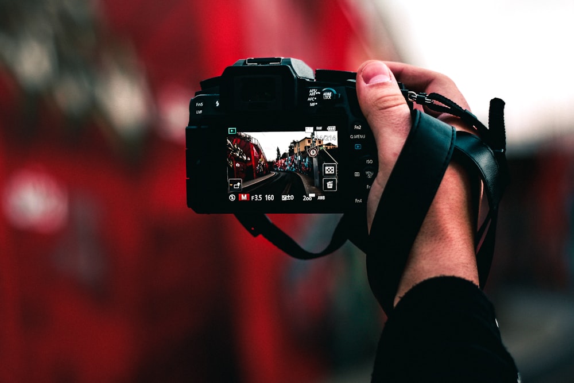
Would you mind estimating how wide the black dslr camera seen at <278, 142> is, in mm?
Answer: Approximately 107mm.
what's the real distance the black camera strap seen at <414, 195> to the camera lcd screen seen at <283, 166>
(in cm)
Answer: Approximately 7.9cm.
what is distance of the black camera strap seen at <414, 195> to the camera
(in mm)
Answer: Approximately 331mm.
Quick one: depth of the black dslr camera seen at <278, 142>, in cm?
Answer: Approximately 36.9cm.
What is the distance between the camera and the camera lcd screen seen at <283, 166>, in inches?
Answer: Approximately 14.5in.
